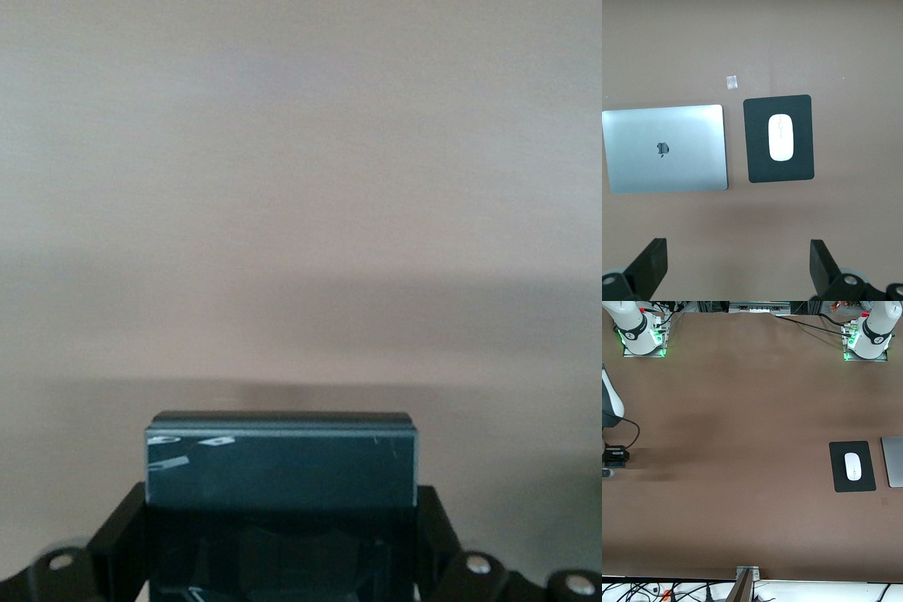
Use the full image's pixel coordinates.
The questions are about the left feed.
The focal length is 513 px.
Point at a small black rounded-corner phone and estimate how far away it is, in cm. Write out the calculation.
Location: (282, 507)
Endpoints: (147, 523), (413, 523)
Size in pixels = 413 - 147 = 266 px
Real size ~ 7.1 cm
Distance = focal length * real size / size in pixels = 513 * 7.1 / 266 = 13.7 cm
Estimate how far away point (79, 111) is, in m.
0.183
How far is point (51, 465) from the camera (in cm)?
20.8
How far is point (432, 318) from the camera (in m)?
0.207
